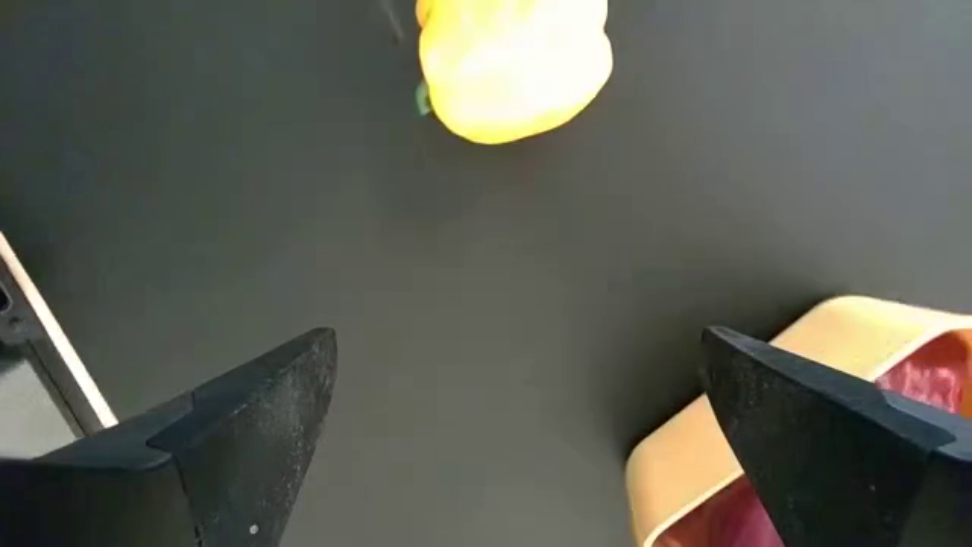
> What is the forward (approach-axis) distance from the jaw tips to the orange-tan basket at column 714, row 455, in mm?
106 millimetres
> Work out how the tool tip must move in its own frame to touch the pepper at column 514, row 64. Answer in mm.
Right 1 millimetre, up 65 millimetres, forward 110 millimetres
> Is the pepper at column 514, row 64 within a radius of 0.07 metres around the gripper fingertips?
No
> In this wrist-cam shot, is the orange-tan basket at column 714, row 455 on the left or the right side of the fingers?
Right
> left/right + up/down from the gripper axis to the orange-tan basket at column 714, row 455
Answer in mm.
Right 107 millimetres, down 119 millimetres
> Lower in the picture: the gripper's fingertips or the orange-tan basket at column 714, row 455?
The orange-tan basket at column 714, row 455
